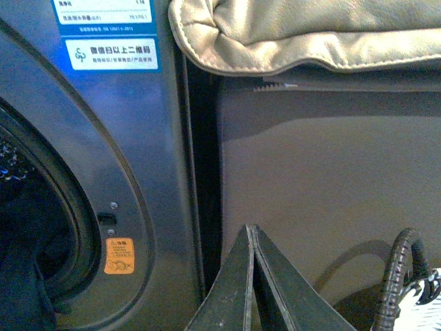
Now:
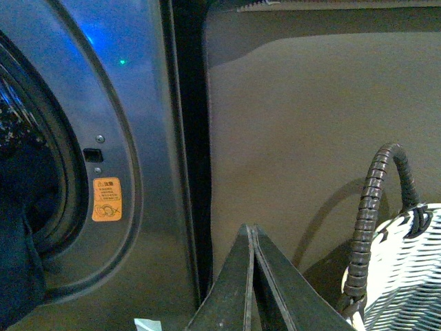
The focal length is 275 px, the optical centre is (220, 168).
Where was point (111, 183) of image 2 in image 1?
[124, 243]
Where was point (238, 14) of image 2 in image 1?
[253, 93]
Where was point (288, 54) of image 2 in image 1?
[303, 131]
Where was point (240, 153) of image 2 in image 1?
[252, 215]
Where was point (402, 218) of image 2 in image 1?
[414, 290]
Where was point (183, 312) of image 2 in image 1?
out of view
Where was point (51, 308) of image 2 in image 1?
out of view
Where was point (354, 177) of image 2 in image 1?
[365, 239]
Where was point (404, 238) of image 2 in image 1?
[416, 304]
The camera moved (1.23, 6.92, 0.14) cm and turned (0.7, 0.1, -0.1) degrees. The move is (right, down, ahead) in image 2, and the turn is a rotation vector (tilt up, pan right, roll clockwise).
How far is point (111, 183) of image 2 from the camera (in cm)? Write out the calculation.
Match in image 1: (124, 243)
Lens distortion: small
Without the rotation = (124, 243) rotated by (-0.7, -0.1, 0.1) degrees = (123, 247)
Shift in y = 247 - 183 = 64 px
Pixels from centre = 247 - 168 = 79 px
Depth = (focal length × move down - pixels from centre × move ahead) / shift = (275 × 6.92 - 79 × 0.14) / 64 = (1903 - 11.06) / 64 = 1891.94 / 64 = 29.6 cm
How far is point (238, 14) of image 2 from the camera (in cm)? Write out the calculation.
Match in image 1: (253, 93)
Lens distortion: small
Without the rotation = (253, 93) rotated by (-0.7, -0.1, 0.1) degrees = (253, 97)
Shift in y = 97 - 14 = 83 px
Pixels from centre = 97 - 168 = -71 px
Depth = (focal length × move down - pixels from centre × move ahead) / shift = (275 × 6.92 - (-71) × 0.14) / 83 = (1903 - (-9.94)) / 83 = 1912.94 / 83 = 23.0 cm
